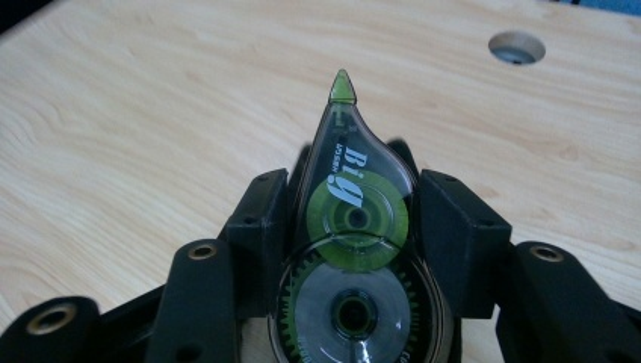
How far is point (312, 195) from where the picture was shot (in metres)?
0.085

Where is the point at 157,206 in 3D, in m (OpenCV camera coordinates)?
(-0.128, 0.020, 0.258)

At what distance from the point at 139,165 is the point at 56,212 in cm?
7.3

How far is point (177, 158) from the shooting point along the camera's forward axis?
0.282 meters

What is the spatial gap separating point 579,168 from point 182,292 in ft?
0.927

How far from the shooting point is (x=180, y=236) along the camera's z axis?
0.243 m

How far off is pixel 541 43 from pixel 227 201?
1.061 ft

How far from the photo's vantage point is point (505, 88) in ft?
0.936

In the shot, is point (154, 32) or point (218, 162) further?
point (154, 32)

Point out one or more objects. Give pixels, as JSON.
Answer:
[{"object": "clear correction tape dispenser", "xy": [351, 220]}]

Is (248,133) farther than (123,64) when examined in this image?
No

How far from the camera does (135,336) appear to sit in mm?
61

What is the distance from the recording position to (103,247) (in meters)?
0.245

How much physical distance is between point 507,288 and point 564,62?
1.046 feet

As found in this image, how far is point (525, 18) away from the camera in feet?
1.082

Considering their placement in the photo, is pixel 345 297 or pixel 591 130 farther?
pixel 591 130

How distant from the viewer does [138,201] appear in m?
0.262

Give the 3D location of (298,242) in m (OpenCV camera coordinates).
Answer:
(-0.005, 0.015, 0.082)
